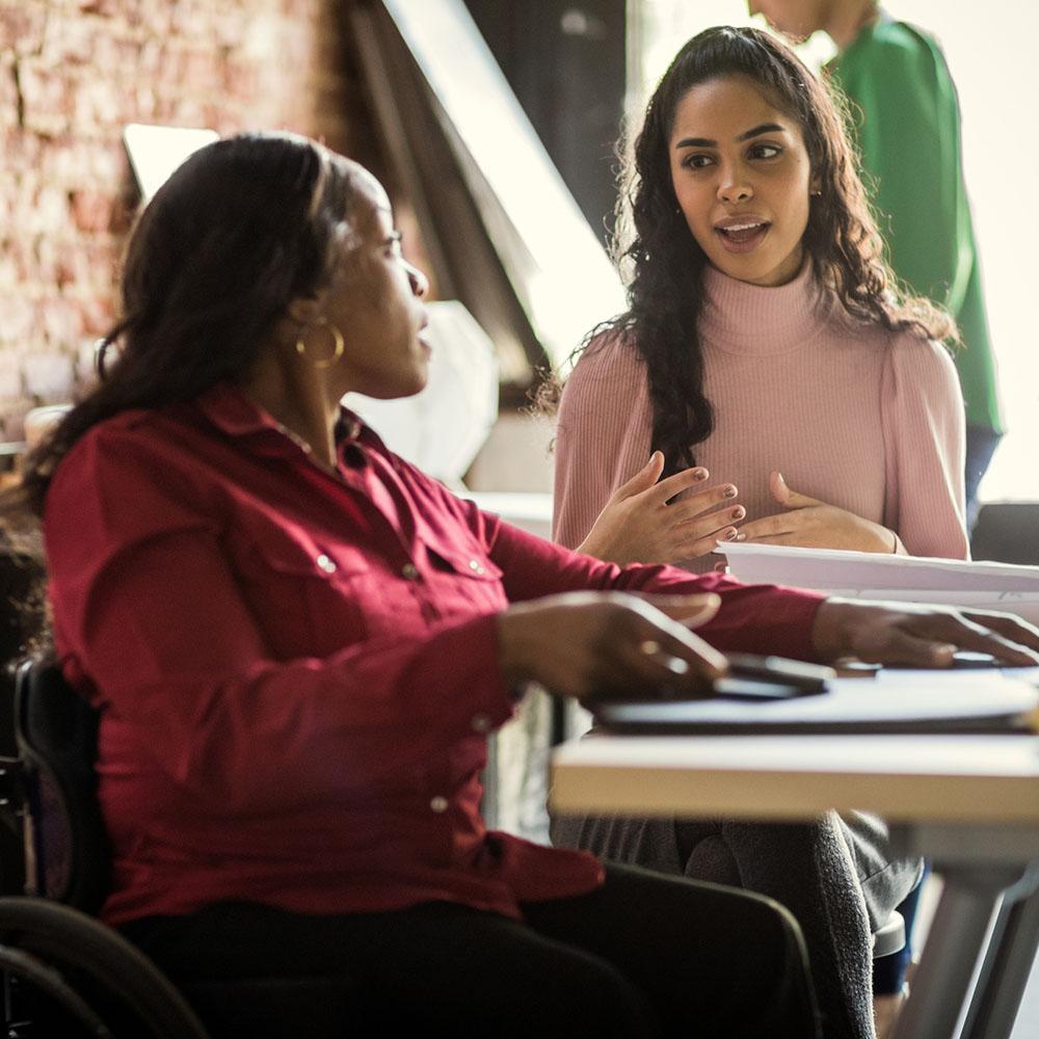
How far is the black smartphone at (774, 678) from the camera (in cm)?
198.2
